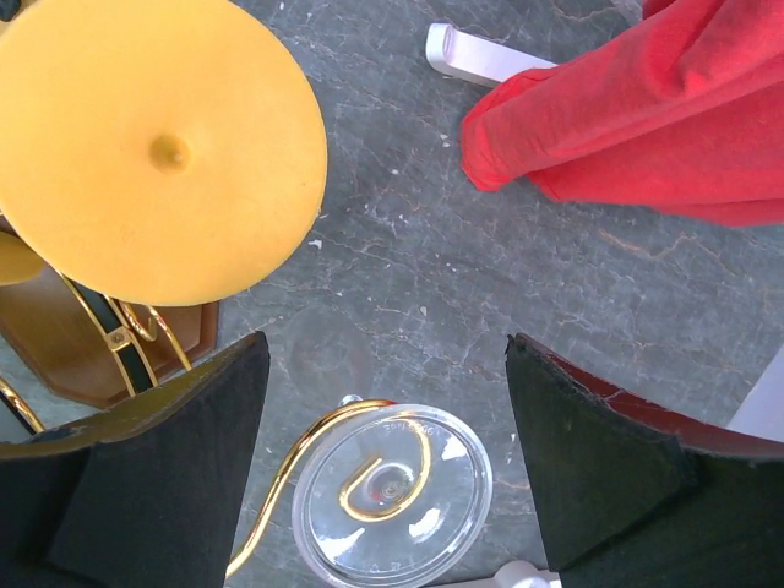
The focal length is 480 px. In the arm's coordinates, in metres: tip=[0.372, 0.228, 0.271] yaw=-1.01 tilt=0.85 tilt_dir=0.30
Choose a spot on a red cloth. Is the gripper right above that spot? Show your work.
Red cloth: pixel (698, 80)
Going straight down, the gripper lands at: (298, 293)
Gap right in the picture ≈ 0.123 m
Gap up in the picture ≈ 0.095 m
Picture right, in the arm's axes = (cos(yaw), sin(yaw)) = (cos(-1.01), sin(-1.01)) = (0.532, -0.847)
Picture up, in the arm's axes = (-sin(yaw), cos(yaw)) = (0.847, 0.532)
Move = gap right × picture right + gap up × picture up = 0.123 × (0.532, -0.847) + 0.095 × (0.847, 0.532) = (0.146, -0.054) m
New position = tip + move = (0.372, 0.228) + (0.146, -0.054) = (0.518, 0.174) m
Distance to move = √(0.146² + (-0.054)²) = 0.156 m
Lined up (within 0.02 m)? 0.156 ≥ 0.02, so no
